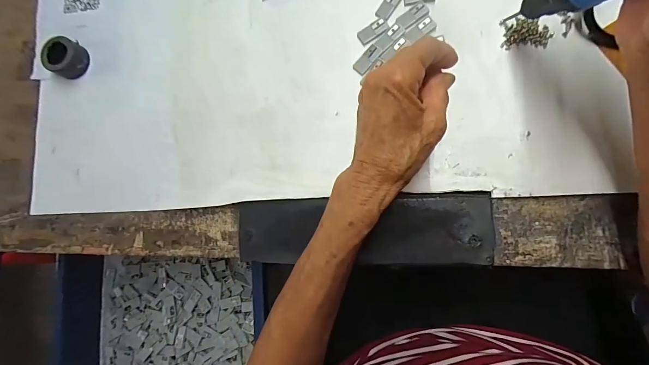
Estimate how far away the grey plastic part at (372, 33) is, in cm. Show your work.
Opposite edges: (359, 40), (386, 21)
Physical size ≈ 3.1 cm
Size in the image = sqrt((386 - 359)^2 + (40 - 21)^2) = 33 px
Focal length ≈ 310 px
Depth = focal length * physical size / size in the image = 310 * 3.1 / 33 = 29.1 cm
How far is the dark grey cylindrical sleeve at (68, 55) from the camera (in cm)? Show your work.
Opposite edges: (42, 46), (88, 68)
Physical size ≈ 5.2 cm
Size in the image = sqrt((88 - 42)^2 + (68 - 46)^2) = 51 px
Depth = focal length * physical size / size in the image = 310 * 5.2 / 51 = 31.6 cm
